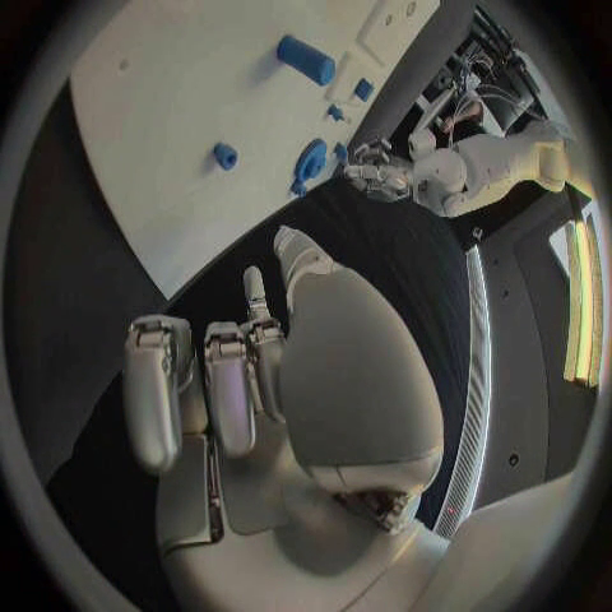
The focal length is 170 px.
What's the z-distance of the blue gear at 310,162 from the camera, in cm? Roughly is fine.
Close to 22 centimetres.
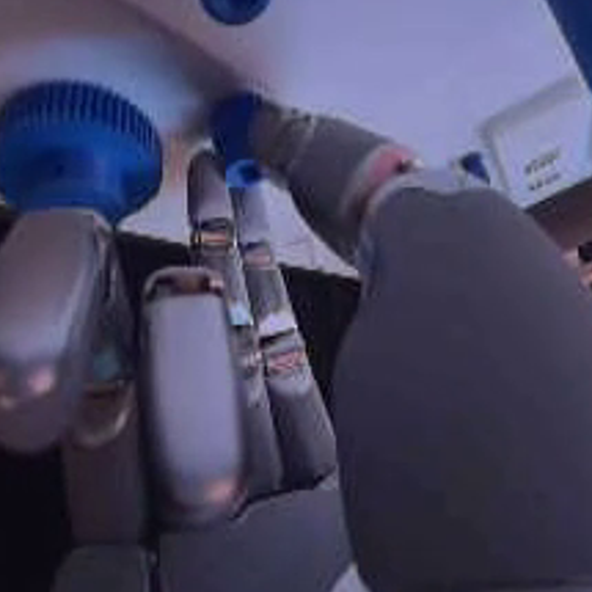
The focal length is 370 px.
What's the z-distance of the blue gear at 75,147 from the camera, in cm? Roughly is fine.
Close to 10 centimetres.
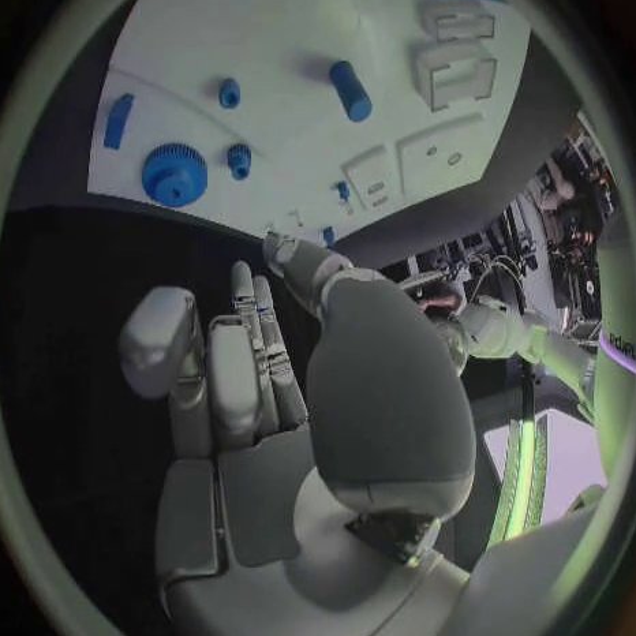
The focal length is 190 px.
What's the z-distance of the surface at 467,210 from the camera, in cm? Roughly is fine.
Close to 34 centimetres.
